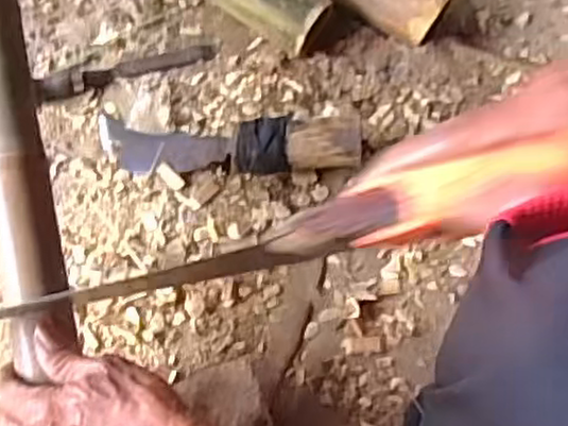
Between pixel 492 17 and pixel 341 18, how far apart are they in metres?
0.14

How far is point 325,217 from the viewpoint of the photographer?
0.38 meters

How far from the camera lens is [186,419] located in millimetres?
414

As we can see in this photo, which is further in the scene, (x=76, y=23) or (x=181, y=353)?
(x=76, y=23)

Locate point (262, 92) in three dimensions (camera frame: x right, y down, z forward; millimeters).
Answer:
(-23, -110, 724)

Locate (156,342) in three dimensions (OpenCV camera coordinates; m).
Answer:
(-0.105, 0.107, 0.602)

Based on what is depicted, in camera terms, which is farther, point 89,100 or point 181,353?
point 89,100

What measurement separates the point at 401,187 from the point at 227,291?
286 mm

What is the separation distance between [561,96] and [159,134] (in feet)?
1.34

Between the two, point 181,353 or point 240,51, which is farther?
point 240,51

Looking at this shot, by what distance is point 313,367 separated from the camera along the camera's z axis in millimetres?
604

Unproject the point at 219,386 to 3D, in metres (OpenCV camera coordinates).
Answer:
(-0.048, 0.128, 0.544)

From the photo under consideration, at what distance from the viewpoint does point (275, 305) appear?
0.63 m

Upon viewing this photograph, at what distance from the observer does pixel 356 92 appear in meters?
0.73

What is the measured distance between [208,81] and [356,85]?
0.449 ft

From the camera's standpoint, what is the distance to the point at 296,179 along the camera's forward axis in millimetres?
682

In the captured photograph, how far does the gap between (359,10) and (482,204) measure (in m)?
0.44

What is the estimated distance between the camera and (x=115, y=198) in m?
0.67

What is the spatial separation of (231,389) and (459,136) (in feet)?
0.87

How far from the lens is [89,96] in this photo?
713mm

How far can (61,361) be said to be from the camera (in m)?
0.46
